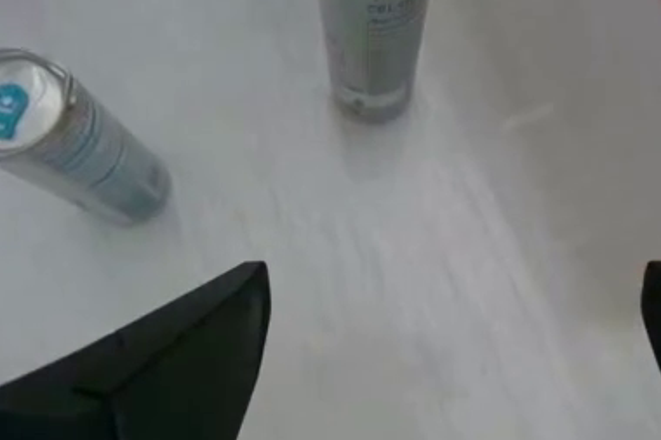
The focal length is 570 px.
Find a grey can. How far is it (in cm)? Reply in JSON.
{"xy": [25, 117], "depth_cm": 24.5}
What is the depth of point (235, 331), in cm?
8.6
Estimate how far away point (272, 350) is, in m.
0.356
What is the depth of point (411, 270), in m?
0.373
